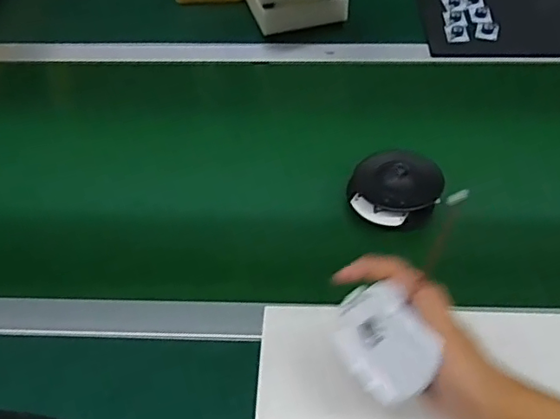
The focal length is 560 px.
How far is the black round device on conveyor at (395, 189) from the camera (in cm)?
60.5
